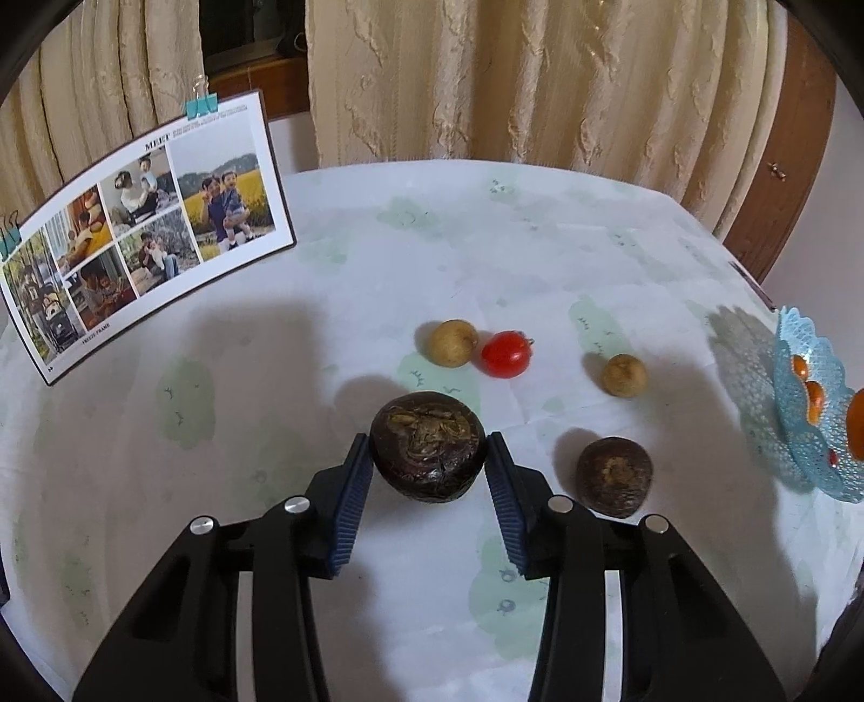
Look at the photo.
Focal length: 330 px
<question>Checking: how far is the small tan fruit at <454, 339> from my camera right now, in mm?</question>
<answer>176</answer>
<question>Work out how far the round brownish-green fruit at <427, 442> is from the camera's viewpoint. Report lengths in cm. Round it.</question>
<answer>11</answer>
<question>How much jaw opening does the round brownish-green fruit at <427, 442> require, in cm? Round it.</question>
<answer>4</answer>
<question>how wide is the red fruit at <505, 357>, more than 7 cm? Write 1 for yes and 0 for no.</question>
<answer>0</answer>
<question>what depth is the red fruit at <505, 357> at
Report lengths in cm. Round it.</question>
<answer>17</answer>
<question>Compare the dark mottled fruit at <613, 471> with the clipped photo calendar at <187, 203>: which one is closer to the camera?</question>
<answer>dark mottled fruit</answer>
